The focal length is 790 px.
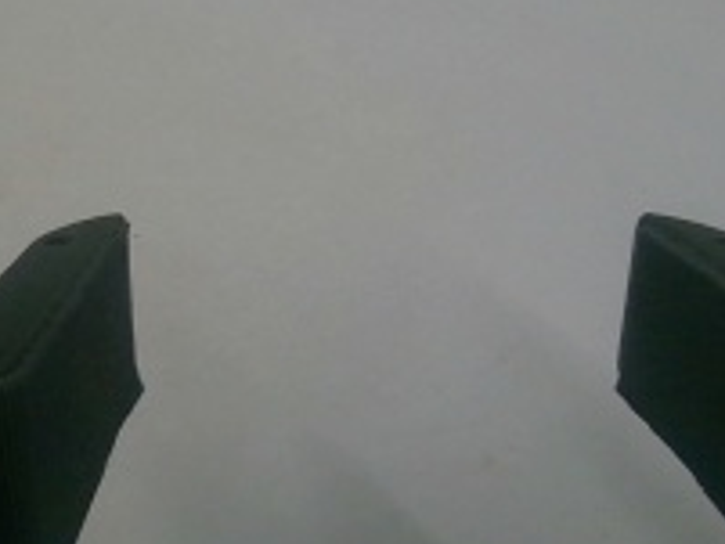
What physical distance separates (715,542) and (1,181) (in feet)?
0.525

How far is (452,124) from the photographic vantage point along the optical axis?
201mm

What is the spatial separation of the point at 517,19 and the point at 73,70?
0.422 feet

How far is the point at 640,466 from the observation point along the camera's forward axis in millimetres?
147

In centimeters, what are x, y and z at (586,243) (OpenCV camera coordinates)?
(4.9, -0.7, 17.9)

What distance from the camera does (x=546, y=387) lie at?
156 mm

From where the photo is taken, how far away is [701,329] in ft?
0.290

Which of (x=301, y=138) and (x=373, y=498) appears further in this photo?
(x=301, y=138)

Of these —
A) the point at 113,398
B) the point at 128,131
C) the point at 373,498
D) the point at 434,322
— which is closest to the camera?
the point at 113,398

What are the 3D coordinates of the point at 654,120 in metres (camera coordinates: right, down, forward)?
(0.075, -0.040, 0.209)

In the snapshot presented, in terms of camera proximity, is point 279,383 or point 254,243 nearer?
point 279,383

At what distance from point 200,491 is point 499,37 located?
154 mm

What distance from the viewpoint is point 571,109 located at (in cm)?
20.9

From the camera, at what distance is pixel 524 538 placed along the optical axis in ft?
0.448

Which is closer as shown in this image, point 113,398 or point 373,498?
point 113,398

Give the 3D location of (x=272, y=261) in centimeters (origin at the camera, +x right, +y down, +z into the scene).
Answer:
(-2.0, -0.2, 16.8)

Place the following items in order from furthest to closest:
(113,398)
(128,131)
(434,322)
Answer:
(128,131) → (434,322) → (113,398)

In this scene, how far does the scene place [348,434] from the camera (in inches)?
5.70

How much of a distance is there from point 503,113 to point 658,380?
121mm

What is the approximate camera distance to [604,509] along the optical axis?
0.463ft

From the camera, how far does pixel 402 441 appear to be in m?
0.145

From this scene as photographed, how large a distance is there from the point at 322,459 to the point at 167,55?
4.83 inches

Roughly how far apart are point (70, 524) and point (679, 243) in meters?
0.072
